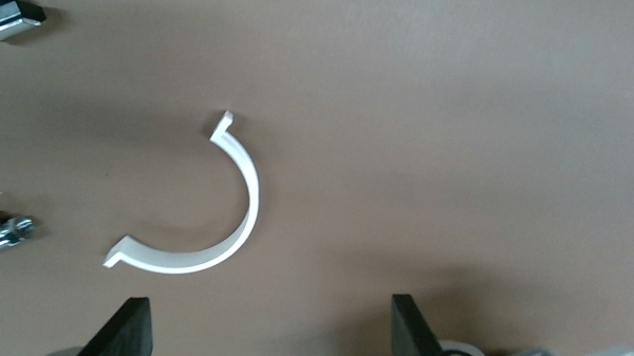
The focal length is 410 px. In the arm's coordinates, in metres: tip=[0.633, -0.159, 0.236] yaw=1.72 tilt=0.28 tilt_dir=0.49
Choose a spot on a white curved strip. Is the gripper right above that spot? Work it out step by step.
White curved strip: pixel (132, 251)
Where the gripper would land: (262, 127)
Gap right in the picture ~ -0.136 m
Gap up in the picture ~ -0.116 m
Picture right, in the arm's axes = (cos(yaw), sin(yaw)) = (cos(1.72), sin(1.72)) = (-0.149, 0.989)
Picture up, in the arm's axes = (-sin(yaw), cos(yaw)) = (-0.989, -0.149)
Move = gap right * picture right + gap up * picture up = -0.136 * (-0.149, 0.989) + (-0.116) * (-0.989, -0.149) = (0.135, -0.117) m
Target = tip + move = (0.633, -0.159) + (0.135, -0.117) = (0.768, -0.276) m
Length of the move = sqrt(0.135**2 + (-0.117)**2) = 0.179 m
Lined up (within 0.02 m)? 0.179 >= 0.02, so no
